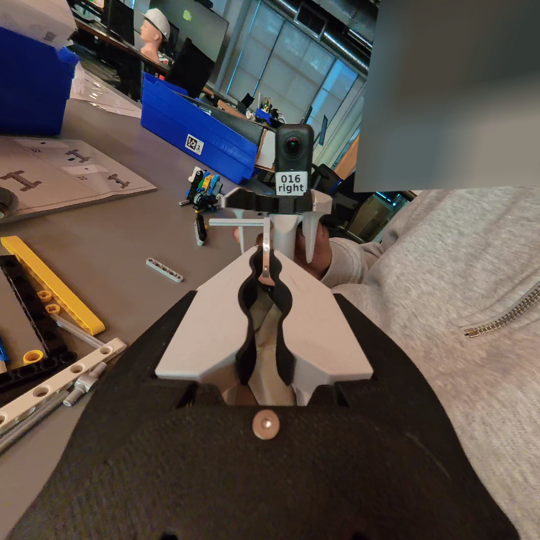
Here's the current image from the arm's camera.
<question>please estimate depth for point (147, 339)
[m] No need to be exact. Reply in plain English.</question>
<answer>Along the camera's viewing axis, point (147, 339) is 0.07m out.</answer>
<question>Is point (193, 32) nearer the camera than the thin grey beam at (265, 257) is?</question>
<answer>no</answer>
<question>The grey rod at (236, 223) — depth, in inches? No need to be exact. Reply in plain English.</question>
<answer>The distance between the lens and the grey rod at (236, 223) is 6in.</answer>
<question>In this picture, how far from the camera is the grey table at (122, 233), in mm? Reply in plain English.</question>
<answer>In camera coordinates, the grey table at (122, 233) has a depth of 236mm.</answer>
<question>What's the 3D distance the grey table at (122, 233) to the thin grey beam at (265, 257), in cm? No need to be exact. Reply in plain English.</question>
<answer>The real-world distance between the grey table at (122, 233) and the thin grey beam at (265, 257) is approximately 19cm.</answer>
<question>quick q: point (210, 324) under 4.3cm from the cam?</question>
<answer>no</answer>
